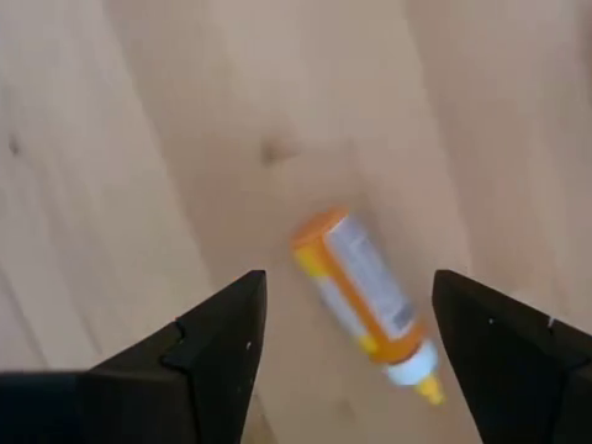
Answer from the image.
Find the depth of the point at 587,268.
About 22.9 cm from the camera.
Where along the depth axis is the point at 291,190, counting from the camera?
About 20.9 cm from the camera.
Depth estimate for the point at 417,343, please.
Roughly 19.4 cm.
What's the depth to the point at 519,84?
Around 21.0 cm.
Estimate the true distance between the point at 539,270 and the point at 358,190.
It comes to 12.0 cm.
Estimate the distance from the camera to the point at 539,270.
Roughly 22.7 cm from the viewpoint.
